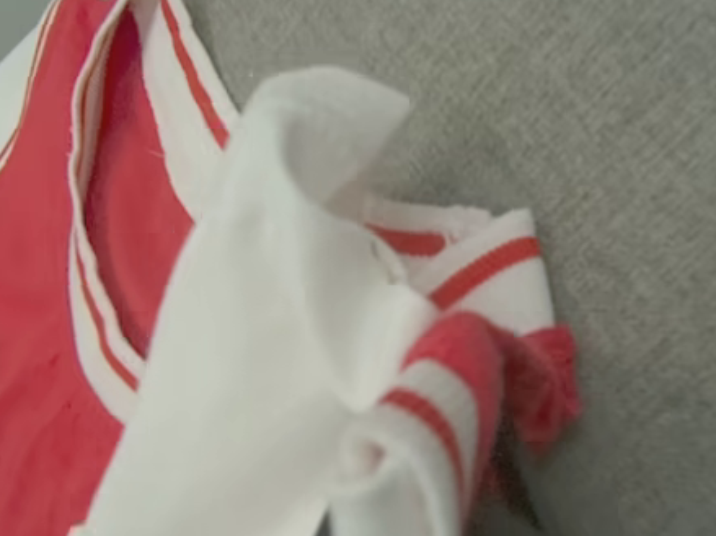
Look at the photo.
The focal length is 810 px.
Could you estimate how far the spot at pixel (406, 176) is from the camera?
Answer:
13.3 centimeters
Determine whether the spot at pixel (628, 352) is positioned at a distance of less than 12 centimeters from the camera. Yes or no?
Answer:
yes
how far between the spot at pixel (25, 517) and the spot at pixel (628, 352)
Answer:
14.1 centimeters
In the actual world, the spot at pixel (636, 396) is how far from the spot at pixel (62, 281)?
Answer:
14.4 centimeters
What's the 3D distance the spot at pixel (537, 132) to the spot at pixel (406, 176)?
Answer:
2.6 centimeters
From the camera, how far is the spot at pixel (25, 517)?
Answer:
17.7 centimeters
From the camera, how far is the spot at pixel (636, 396)?
Answer:
9.3 centimeters
Where along the depth axis is the spot at pixel (589, 240), counting from the camera?
Answer:
10.3 centimeters
